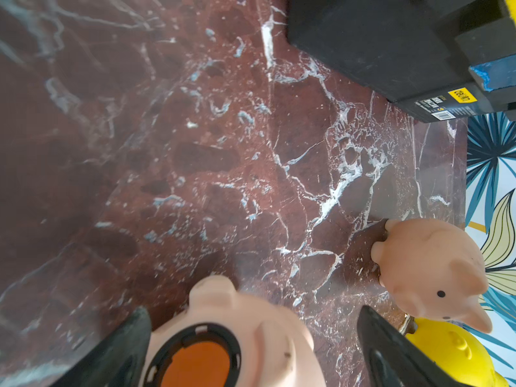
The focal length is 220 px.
Gripper needs to go left or right to reach the label at [461, 94]?
(1) right
(2) left
1

Gripper needs to go left or right to reach the pale pink piggy bank at [429, 258]?
(1) left
(2) right
2

How far forward must the end effector still travel before its fingertips draw level with the pale pink piggy bank at [429, 258]?
(1) 7.3 cm
(2) 20.7 cm
(3) 12.3 cm
(4) 4.3 cm
3

Point the gripper at the label at [461, 94]: going by the camera picture, up or down?
(1) up
(2) down
1

tcp to the label at [461, 94] along the approach axis, how far
(1) 22.5 cm
(2) 175.8 cm
(3) 88.6 cm
(4) 44.6 cm
1

